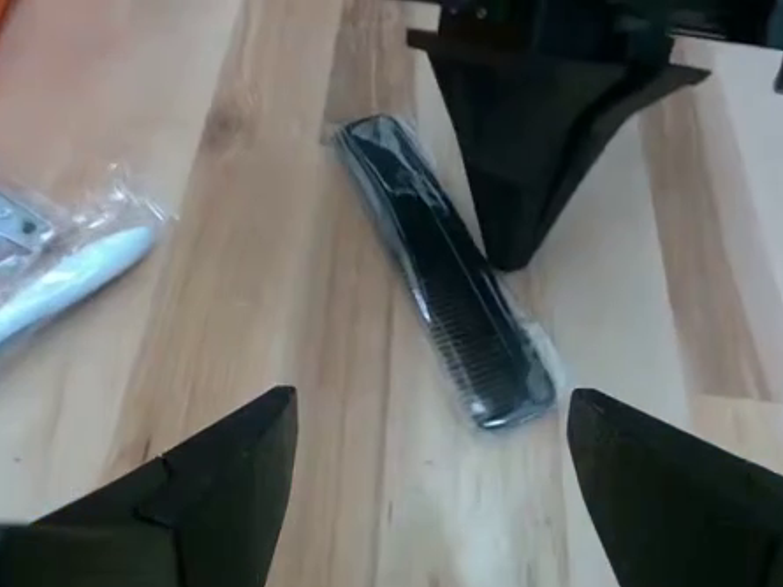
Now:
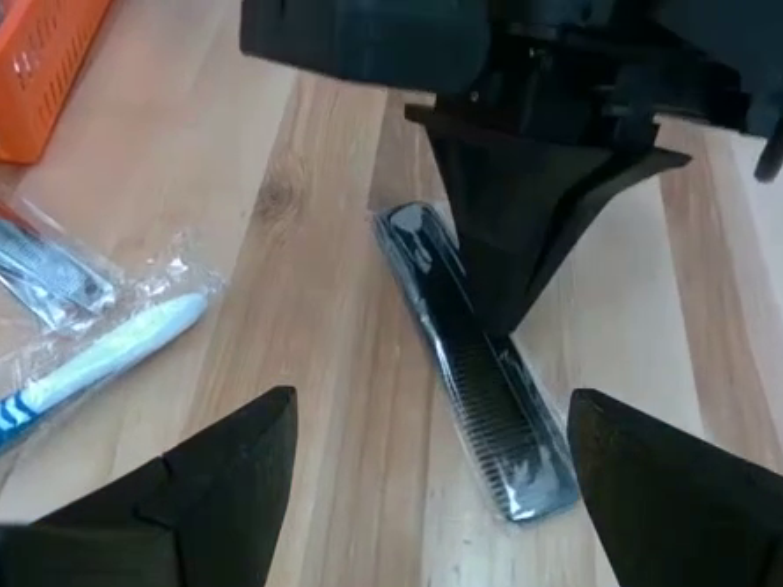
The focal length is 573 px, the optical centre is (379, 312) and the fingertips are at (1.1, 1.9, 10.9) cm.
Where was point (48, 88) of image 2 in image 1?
out of view
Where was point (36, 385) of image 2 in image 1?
out of view
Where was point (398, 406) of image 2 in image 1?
[357, 330]
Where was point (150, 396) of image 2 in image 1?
[97, 332]
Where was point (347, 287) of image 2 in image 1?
[302, 212]
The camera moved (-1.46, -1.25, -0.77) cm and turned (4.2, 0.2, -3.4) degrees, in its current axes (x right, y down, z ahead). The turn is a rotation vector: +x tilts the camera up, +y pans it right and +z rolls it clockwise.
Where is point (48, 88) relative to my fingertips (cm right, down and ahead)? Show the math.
In image 1: out of view, so can't triangulate
Estimated depth ≈ 21.3 cm
Right of the camera ≈ -12.5 cm
Down from the camera ≈ -8.4 cm
Offset = (right, down, depth) − fingertips = (-12.5, -8.4, 21.3) − (1.1, 1.9, 10.9) = (-13.6, -10.3, 10.4) cm
If I closed now, would that point be between the fingertips? no
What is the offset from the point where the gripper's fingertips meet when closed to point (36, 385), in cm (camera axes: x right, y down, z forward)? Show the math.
In image 1: out of view, so can't triangulate
Estimated depth ≈ 16.8 cm
Right of the camera ≈ -10.2 cm
Down from the camera ≈ 2.2 cm
Offset = (right, down, depth) − fingertips = (-10.2, 2.2, 16.8) − (1.1, 1.9, 10.9) = (-11.3, 0.3, 5.9) cm
If I closed now, would that point be between the fingertips? no
